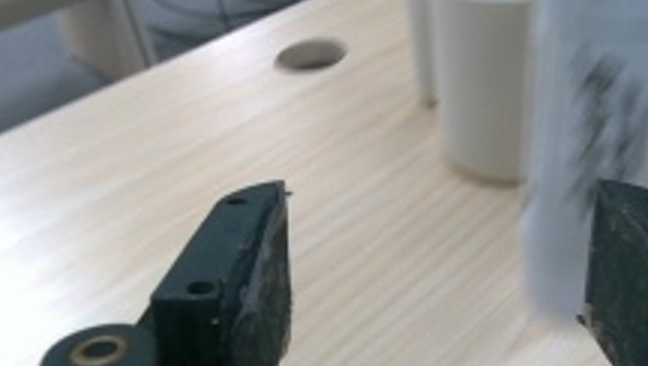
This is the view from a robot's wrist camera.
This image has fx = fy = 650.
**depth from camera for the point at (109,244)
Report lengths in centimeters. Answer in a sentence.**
The camera is 32.4 centimeters from the point at (109,244).

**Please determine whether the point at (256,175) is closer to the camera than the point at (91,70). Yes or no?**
Yes.

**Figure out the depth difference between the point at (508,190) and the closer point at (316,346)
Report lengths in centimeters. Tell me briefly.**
About 5.6 centimeters.

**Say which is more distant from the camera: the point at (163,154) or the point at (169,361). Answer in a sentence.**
The point at (163,154) is further.

